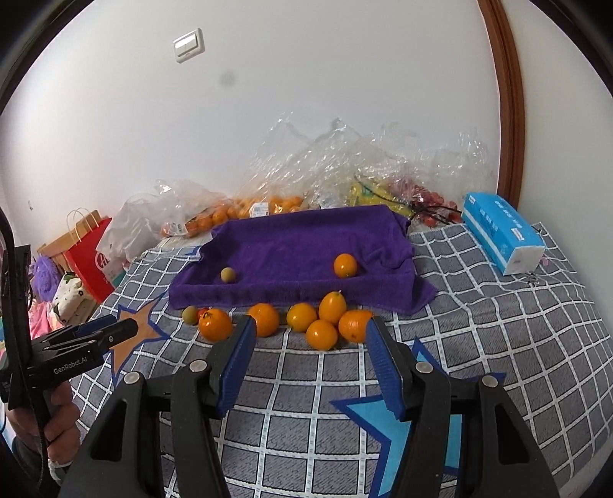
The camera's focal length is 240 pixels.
How far does the camera sit from the spot at (330, 332)? Use cm.
Answer: Roughly 23.6 centimetres.
Give me the range from the camera to the spot at (281, 171). Use cm.
Answer: Roughly 50.0 centimetres.
What's the z-distance of the spot at (300, 153) from the camera? Use cm.
Answer: Roughly 48.7 centimetres.
Along the viewing direction, how far away is the spot at (252, 111)? Use cm.
Answer: Roughly 47.3 centimetres.
what is distance between the spot at (331, 92) and the spot at (330, 332)
Use cm.
Answer: Roughly 49.4 centimetres.
